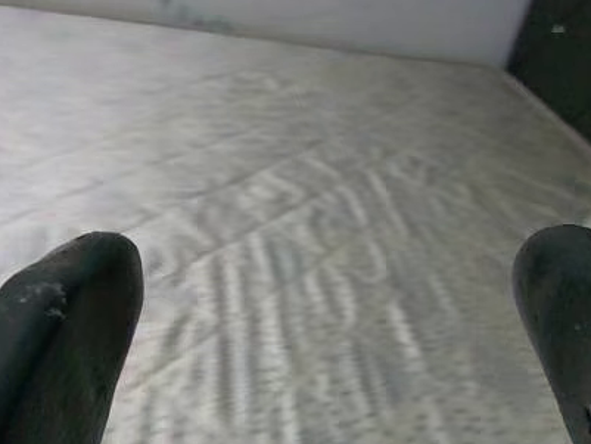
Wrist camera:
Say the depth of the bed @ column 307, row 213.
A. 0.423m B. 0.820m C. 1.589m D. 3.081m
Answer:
B. 0.820m
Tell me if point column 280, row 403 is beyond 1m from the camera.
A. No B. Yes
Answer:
A. No
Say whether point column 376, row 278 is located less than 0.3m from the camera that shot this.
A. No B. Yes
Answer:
A. No
